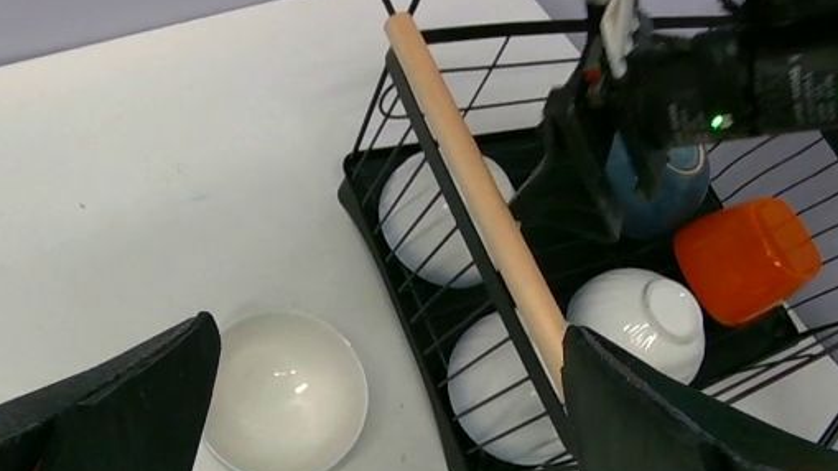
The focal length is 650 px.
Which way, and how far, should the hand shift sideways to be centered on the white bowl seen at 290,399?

8.6 centimeters to the left, roughly.

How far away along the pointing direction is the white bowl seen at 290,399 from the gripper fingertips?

13.7 centimeters ahead.

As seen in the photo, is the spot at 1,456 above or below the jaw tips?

The spot at 1,456 appears below the jaw tips in the photo.

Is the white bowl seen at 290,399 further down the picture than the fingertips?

Yes.

